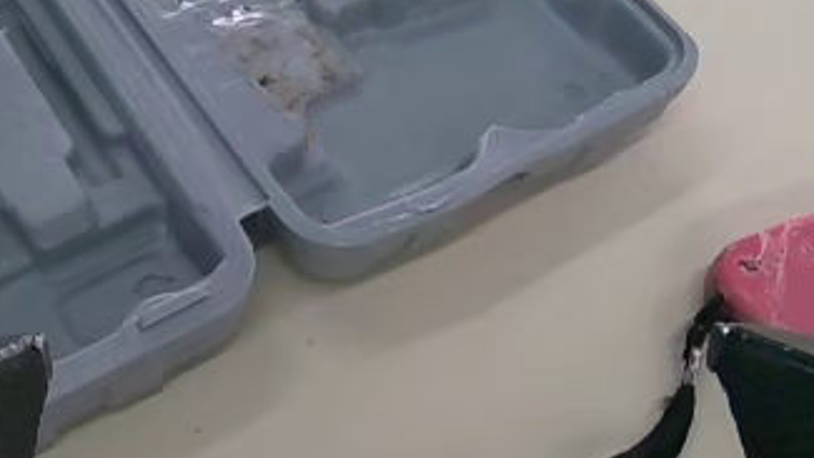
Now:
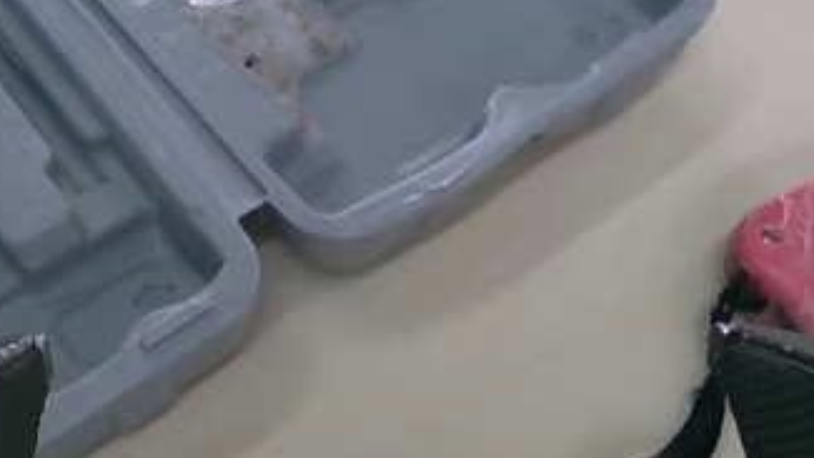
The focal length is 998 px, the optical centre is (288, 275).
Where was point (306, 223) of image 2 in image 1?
[302, 230]
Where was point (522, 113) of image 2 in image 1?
[510, 151]
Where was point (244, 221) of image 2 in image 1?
[245, 222]
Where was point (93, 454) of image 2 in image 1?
[85, 424]
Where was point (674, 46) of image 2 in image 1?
[656, 104]
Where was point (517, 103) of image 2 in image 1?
[506, 142]
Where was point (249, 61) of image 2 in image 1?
[262, 80]
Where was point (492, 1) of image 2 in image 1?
[492, 49]
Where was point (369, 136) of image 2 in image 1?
[367, 160]
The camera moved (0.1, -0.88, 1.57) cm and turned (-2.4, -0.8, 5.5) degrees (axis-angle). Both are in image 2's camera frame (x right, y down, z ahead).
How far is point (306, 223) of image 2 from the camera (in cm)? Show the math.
Same point in image 1: (302, 230)
Lens distortion: small
Without the rotation = (302, 230) rotated by (2.4, 0.8, -5.5) degrees = (310, 186)
Parallax in y = 186 − 223 = -37 px
Pixels from centre = 186 − 275 = -89 px
Depth = (focal length × move down − pixels from centre × move ahead) / parallax = (998 × (-0.88) − (-89) × 1.57) / (-37) = (-878.24 − (-139.73)) / (-37) = -738.51 / (-37) = 20.0 cm
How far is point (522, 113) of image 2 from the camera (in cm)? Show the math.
Same point in image 1: (510, 151)
Lens distortion: small
Without the rotation = (510, 151) rotated by (2.4, 0.8, -5.5) degrees = (511, 86)
Parallax in y = 86 − 113 = -27 px
Pixels from centre = 86 − 275 = -189 px
Depth = (focal length × move down − pixels from centre × move ahead) / parallax = (998 × (-0.88) − (-189) × 1.57) / (-27) = (-878.24 − (-296.73)) / (-27) = -581.51 / (-27) = 21.5 cm
